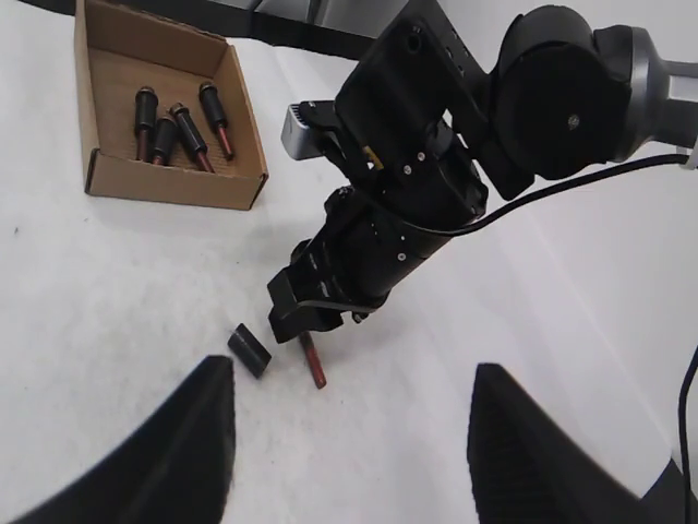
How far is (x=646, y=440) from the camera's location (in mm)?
536

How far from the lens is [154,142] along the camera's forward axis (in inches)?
16.37

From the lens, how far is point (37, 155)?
374 mm

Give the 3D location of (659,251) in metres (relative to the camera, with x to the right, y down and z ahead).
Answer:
(0.321, 0.013, 0.565)

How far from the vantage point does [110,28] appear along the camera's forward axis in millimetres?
447

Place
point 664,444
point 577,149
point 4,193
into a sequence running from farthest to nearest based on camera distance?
point 664,444, point 4,193, point 577,149

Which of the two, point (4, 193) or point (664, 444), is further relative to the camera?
point (664, 444)

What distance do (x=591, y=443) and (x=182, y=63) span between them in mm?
504

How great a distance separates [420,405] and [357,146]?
0.764 feet

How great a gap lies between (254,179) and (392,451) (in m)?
0.222

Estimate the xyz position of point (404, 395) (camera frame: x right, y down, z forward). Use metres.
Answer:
(0.042, 0.121, 0.416)

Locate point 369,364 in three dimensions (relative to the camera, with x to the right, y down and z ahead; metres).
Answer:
(0.015, 0.097, 0.418)

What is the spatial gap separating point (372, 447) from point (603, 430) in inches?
10.30

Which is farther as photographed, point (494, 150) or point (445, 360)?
point (445, 360)

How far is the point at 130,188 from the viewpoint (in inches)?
14.95

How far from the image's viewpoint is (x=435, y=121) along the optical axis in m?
0.250

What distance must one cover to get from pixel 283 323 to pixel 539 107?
0.204 metres

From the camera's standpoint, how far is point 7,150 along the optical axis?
365 mm

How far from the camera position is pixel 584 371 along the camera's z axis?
0.549 metres

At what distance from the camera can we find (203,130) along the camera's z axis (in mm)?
467

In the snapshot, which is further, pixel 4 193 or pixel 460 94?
pixel 4 193

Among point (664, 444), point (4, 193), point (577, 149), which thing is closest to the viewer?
point (577, 149)

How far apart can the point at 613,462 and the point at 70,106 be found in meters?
0.549
